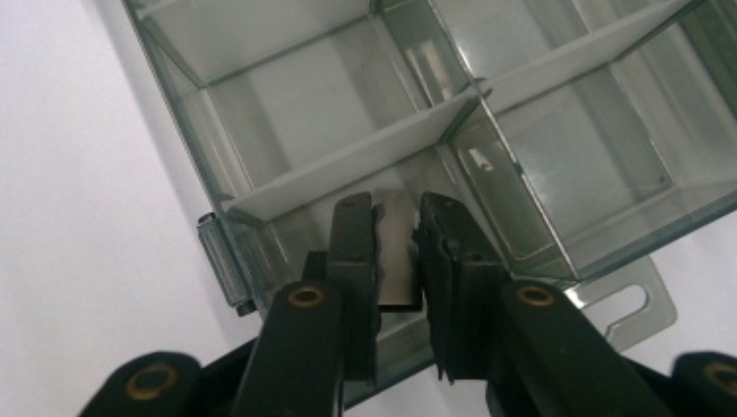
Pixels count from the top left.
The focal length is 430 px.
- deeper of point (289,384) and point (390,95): point (390,95)
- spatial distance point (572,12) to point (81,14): 0.16 m
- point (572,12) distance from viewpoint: 0.14 m
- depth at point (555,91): 0.14 m
